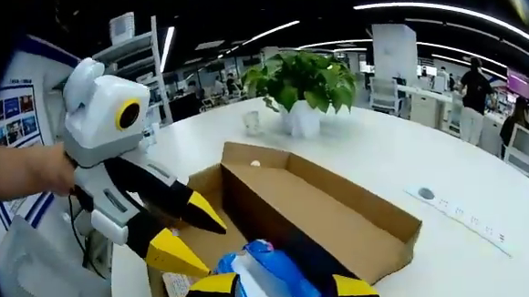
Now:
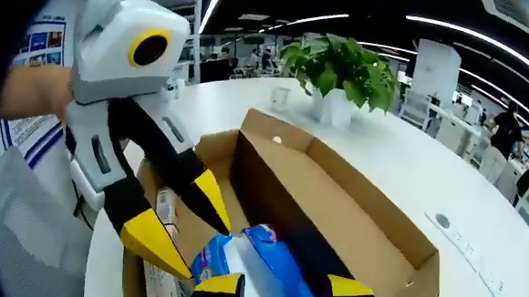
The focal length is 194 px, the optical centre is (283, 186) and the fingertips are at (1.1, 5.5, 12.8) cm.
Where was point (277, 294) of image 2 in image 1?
[284, 293]
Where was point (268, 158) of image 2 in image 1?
[251, 183]
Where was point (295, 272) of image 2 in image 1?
[295, 272]
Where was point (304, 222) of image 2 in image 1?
[294, 231]
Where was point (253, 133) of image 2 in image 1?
[233, 163]
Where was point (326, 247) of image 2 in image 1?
[314, 244]
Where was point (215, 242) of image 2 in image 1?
[223, 263]
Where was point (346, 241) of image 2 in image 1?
[335, 238]
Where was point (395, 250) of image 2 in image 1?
[384, 234]
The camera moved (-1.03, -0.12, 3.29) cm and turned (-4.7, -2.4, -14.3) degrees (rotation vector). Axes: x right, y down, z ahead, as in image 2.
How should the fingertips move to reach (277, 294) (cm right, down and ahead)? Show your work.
In image 1: (284, 293)
Lens distortion: large, but it mostly cancels out here
With the camera's turn undone = (284, 293) rotated by (4.7, 2.4, 14.3) degrees = (268, 271)
Shift in y = 271 − 294 = -23 px
Pixels from centre = 271 − 186 = 85 px
Depth = (focal length × move down − pixels from centre × move ahead) / shift = (194 × (-0.12) − 85 × 3.29) / (-23) = (-23.28 − 279.65) / (-23) = -302.93 / (-23) = 13.2 cm
Right of the camera ≈ -0.4 cm
Down from the camera ≈ 8.3 cm
From the fingertips = (right, down, depth) − fingertips = (-0.4, 8.3, 13.2) − (1.1, 5.5, 12.8) = (-1.5, 2.8, 0.4) cm
If I closed now, would that point be between the fingertips? no
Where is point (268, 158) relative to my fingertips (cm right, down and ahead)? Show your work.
In image 1: (251, 183)
Lens distortion: small
With the camera's turn undone = (251, 183) rotated by (4.7, 2.4, 14.3) degrees = (263, 160)
Shift in x = 263 − 268 = -5 px, too small to triangulate
Estimated depth ≈ 22.7 cm
Right of the camera = (x − centre x) × depth / focal length = (268 − 283) × 22.7 / 194 = -1.8 cm
Down from the camera = (y − centre y) × depth / focal length = (158 − 186) × 22.7 / 194 = -3.3 cm
From the fingertips = (right, down, depth) − fingertips = (-1.8, -3.3, 22.7) − (1.1, 5.5, 12.8) = (-2.9, -8.8, 9.9) cm
If I closed now, would that point be between the fingertips? no
